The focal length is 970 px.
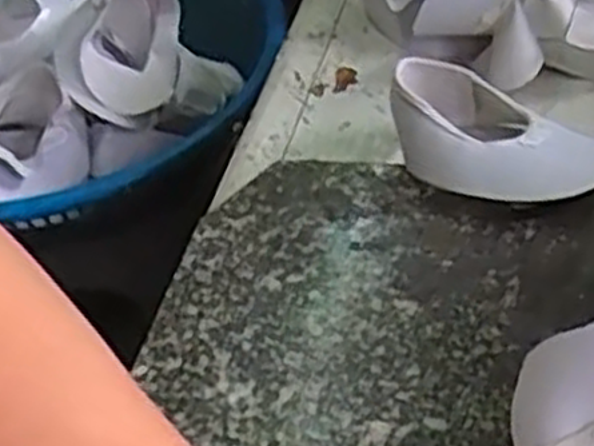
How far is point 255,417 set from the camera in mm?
510

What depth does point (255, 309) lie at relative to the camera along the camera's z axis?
1.852 ft

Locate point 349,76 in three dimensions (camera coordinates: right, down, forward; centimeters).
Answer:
(4.2, -11.3, 75.7)

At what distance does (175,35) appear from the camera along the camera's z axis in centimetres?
103.5

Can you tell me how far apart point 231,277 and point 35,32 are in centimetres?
56.6

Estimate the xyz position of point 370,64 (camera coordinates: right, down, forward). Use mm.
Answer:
(58, -123, 754)

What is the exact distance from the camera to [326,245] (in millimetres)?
597

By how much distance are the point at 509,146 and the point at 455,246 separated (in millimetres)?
77

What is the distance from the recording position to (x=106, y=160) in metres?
0.98

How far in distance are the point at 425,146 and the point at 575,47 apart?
16.6 centimetres

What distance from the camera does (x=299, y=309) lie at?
560 millimetres

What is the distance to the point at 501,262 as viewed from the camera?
56.3 centimetres

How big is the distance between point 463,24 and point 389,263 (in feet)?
0.83

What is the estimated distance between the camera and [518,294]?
541mm

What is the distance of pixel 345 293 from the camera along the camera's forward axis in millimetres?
563

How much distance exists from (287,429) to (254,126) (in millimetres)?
283

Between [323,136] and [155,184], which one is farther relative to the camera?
[155,184]

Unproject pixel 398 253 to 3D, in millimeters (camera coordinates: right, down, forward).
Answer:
(62, 18, 580)
